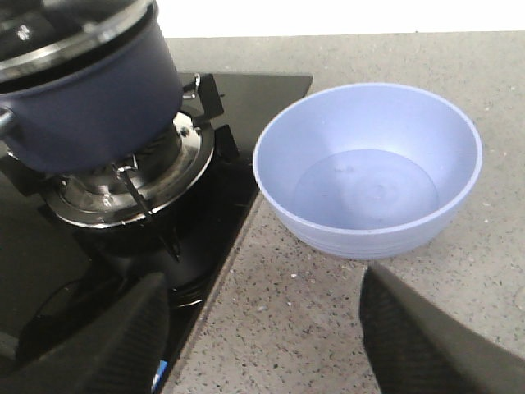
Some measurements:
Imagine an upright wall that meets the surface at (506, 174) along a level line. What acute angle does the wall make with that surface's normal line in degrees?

0°

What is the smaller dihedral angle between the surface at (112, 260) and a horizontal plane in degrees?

2°

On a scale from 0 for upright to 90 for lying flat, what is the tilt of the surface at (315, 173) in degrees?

61°

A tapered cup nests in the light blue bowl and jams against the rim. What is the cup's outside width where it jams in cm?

13.9 centimeters

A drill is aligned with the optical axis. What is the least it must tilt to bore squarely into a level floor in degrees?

43°

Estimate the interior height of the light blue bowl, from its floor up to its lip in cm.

6.2 centimeters

